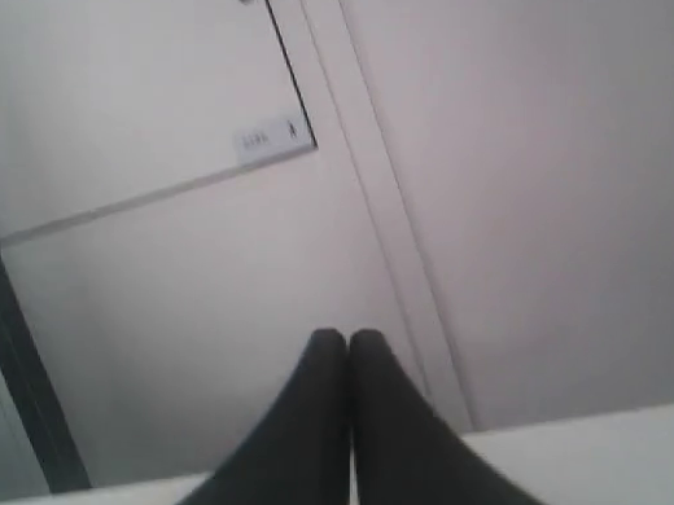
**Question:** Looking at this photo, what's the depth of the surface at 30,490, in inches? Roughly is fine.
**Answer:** Depth: 45 in.

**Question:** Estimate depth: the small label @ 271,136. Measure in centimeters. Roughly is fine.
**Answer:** I'd say 100 cm.

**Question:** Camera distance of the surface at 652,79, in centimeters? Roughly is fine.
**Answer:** Its depth is about 92 cm.

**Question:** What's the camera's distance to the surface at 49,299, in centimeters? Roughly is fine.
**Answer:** Somewhere near 116 cm.

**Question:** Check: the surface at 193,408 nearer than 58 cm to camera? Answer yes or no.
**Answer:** no

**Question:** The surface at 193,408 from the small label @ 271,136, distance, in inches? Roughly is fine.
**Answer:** roughly 20 in

